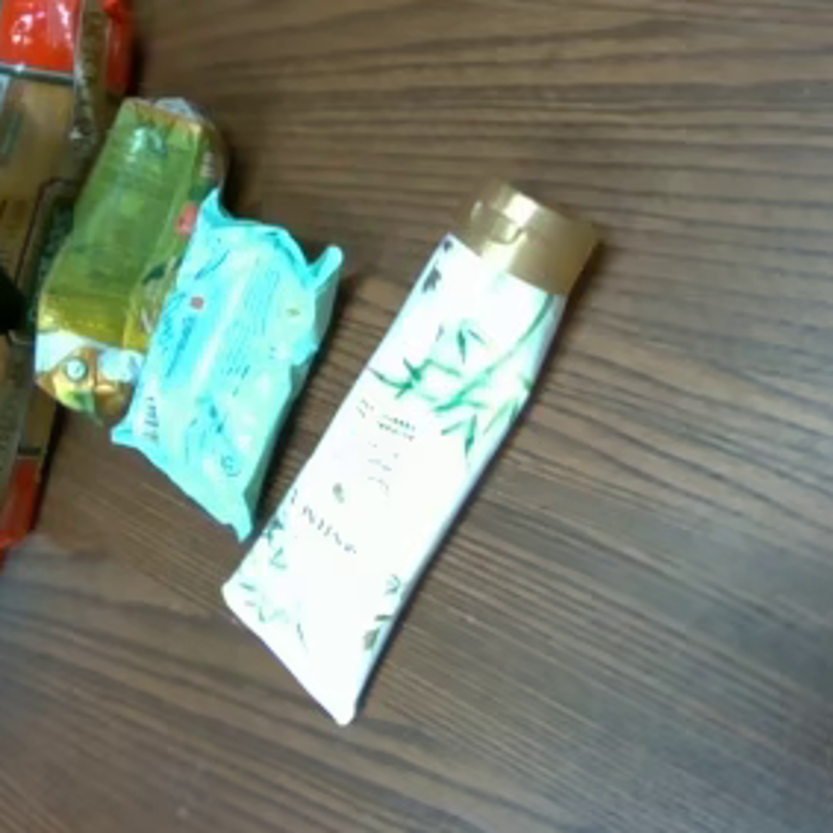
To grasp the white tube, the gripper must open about 5 cm.
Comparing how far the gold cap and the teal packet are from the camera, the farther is the teal packet.
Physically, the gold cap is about 4 cm in length.
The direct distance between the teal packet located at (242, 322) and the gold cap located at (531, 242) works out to 14 cm.
